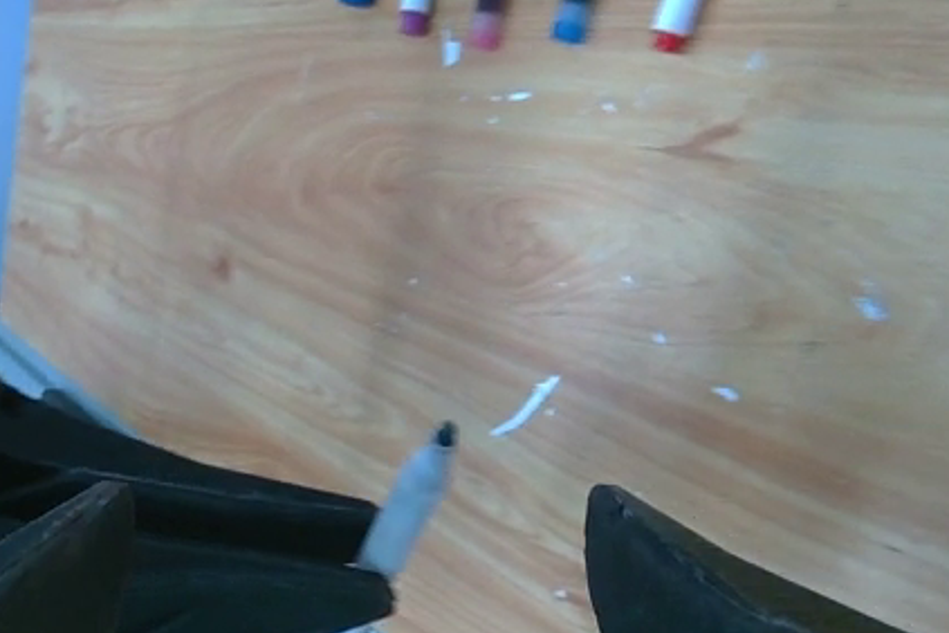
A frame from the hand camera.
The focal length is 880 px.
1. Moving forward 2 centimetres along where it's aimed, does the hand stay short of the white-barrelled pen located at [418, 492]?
No.
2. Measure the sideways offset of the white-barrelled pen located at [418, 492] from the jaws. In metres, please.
That's 0.016 metres to the right.
